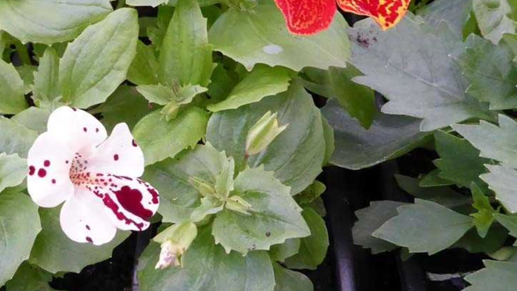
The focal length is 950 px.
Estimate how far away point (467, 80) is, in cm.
33.1
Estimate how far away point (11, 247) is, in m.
0.287
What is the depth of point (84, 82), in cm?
31.8
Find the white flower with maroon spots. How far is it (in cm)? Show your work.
Pixel: (90, 176)
Edge pixels: (47, 123), (136, 230)
Apparent span = √((136 - 47)² + (230 - 123)²) = 139 px
Actual span ≈ 4.1 cm
Depth = focal length · actual span / apparent span = 950 · 4.1 / 139 = 28.0 cm
